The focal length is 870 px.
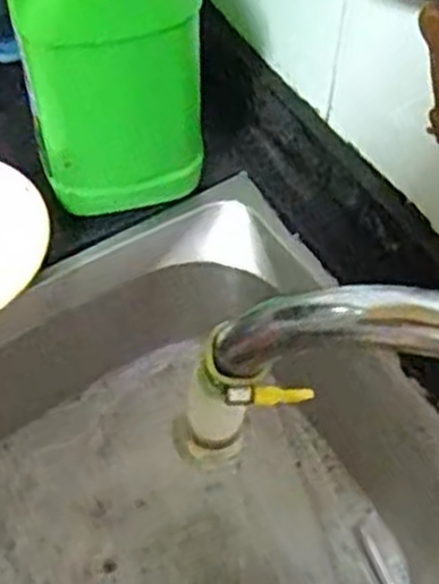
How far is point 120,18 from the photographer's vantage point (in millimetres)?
577

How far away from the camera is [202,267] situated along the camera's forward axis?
78.1cm

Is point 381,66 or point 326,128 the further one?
point 326,128

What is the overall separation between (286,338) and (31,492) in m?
0.526

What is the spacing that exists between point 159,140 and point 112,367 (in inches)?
10.19

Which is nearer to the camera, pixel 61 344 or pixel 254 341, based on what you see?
pixel 254 341

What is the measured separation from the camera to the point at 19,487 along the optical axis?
0.802m

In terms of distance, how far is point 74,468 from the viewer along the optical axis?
80.4 cm

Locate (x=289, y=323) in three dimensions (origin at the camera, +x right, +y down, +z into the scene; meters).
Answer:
(0.027, 0.012, 0.336)

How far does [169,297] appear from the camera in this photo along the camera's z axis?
2.633ft

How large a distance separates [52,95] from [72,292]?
17.6 centimetres

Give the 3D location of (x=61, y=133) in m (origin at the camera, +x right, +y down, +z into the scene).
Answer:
(-0.124, -0.125, 0.676)

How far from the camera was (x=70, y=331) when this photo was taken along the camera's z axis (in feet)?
2.550

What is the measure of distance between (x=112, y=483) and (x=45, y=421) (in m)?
0.094

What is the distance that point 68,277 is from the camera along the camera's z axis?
0.736m

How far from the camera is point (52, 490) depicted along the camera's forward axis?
797 mm

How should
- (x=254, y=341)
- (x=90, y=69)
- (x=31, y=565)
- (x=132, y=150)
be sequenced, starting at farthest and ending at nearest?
(x=31, y=565) > (x=132, y=150) > (x=90, y=69) > (x=254, y=341)

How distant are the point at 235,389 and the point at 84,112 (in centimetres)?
35.2

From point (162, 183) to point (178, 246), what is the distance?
59 millimetres

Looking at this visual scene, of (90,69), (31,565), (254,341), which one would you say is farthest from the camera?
(31,565)

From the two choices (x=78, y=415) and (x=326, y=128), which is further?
(x=78, y=415)

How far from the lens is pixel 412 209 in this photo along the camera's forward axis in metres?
0.691

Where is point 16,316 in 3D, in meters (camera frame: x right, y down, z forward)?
(-0.169, 0.021, 0.719)
